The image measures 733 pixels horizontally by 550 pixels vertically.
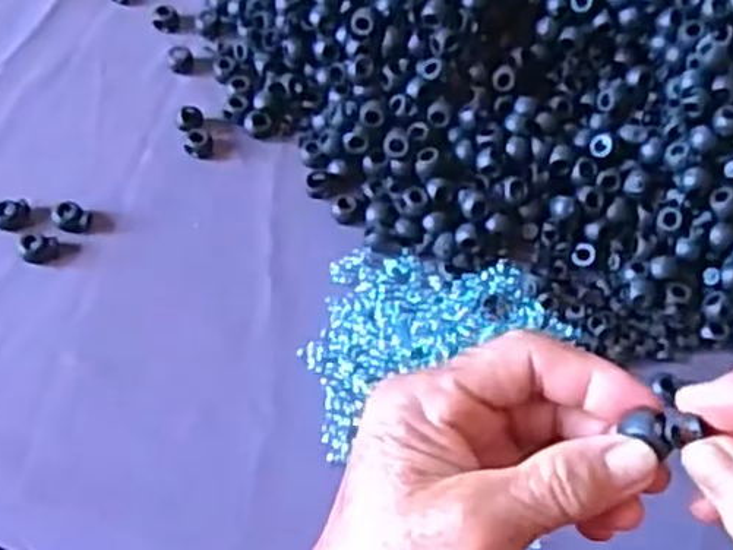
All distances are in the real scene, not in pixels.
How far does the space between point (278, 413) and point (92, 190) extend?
0.523 ft

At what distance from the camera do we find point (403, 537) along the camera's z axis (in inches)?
10.07

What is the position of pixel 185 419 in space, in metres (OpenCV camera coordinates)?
(-0.085, 0.068, 0.442)

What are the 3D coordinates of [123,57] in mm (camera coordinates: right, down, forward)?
(-140, -126, 541)

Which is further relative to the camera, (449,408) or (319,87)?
(319,87)

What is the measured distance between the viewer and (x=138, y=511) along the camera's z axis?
1.411ft

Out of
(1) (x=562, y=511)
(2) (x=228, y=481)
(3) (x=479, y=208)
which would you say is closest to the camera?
(1) (x=562, y=511)

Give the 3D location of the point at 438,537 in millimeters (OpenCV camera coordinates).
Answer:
(19, 71, 254)

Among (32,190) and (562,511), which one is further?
(32,190)

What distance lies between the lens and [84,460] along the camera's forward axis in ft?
1.418

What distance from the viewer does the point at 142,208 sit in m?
0.495

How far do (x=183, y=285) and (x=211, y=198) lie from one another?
2.15 inches

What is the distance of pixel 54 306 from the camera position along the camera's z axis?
0.464 meters

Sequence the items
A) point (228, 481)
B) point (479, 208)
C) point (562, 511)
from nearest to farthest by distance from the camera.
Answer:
point (562, 511), point (228, 481), point (479, 208)

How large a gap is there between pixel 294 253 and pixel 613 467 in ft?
0.834

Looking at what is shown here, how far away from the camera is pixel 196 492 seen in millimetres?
432

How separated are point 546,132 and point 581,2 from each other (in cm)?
7.7

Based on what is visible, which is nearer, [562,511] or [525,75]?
[562,511]

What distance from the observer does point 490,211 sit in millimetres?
483

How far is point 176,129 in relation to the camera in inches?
20.44

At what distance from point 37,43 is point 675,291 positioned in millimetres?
378

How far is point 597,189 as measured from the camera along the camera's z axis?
0.485m

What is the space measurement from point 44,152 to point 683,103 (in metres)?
0.338
